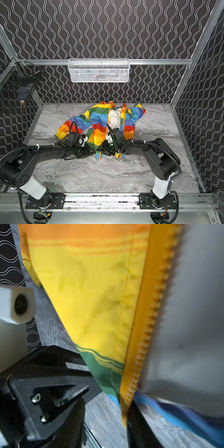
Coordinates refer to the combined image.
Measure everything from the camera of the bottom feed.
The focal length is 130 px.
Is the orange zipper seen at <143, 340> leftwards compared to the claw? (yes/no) no
